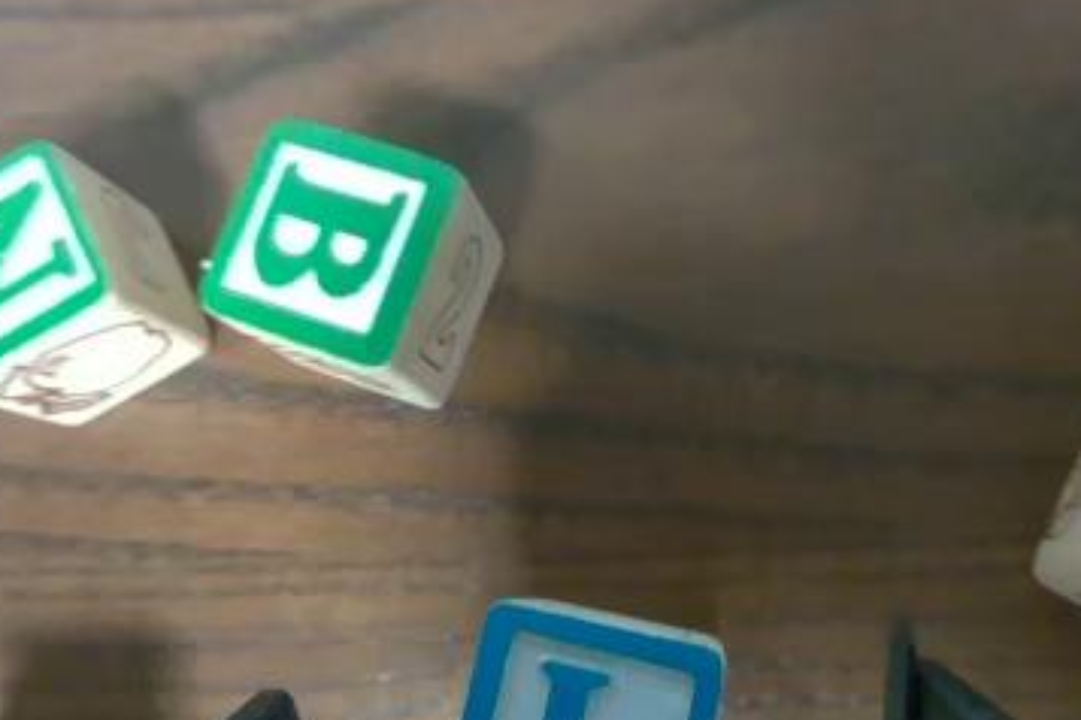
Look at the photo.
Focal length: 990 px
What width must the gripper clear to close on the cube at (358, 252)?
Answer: 3.9 centimetres
